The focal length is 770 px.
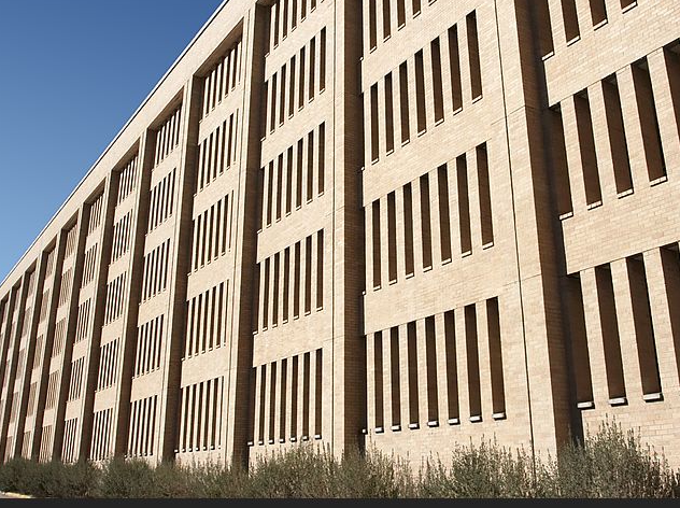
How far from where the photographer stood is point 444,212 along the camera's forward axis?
22167 millimetres

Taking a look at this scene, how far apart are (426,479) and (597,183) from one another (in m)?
8.36

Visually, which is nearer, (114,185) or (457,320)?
(457,320)

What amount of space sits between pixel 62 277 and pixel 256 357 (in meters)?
37.7

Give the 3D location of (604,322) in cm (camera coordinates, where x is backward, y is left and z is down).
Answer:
(-1688, -589, 153)

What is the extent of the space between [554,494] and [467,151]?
9.92 m

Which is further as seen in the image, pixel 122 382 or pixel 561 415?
pixel 122 382

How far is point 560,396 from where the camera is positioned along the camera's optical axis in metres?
17.1

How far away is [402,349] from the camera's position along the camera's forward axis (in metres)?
22.8

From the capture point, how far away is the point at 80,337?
184ft

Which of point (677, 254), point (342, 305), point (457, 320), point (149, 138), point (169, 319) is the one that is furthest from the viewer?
point (149, 138)

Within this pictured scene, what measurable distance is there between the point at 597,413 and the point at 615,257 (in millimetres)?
3444

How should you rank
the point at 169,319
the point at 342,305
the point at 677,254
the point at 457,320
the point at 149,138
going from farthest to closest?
the point at 149,138 > the point at 169,319 > the point at 342,305 > the point at 457,320 > the point at 677,254

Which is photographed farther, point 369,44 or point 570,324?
point 369,44

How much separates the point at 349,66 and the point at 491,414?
1436cm

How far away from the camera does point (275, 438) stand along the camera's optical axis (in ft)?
94.0

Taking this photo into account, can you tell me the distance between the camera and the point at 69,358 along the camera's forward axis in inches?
2239

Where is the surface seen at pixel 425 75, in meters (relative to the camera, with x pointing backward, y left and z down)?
(-23.93, -2.71, -5.64)

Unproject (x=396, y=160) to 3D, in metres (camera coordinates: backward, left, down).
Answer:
(-24.64, -1.83, -3.02)

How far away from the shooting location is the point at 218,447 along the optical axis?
106 ft

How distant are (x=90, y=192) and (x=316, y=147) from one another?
3471 centimetres

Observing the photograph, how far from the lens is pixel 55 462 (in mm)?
44745

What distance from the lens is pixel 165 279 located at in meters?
43.0
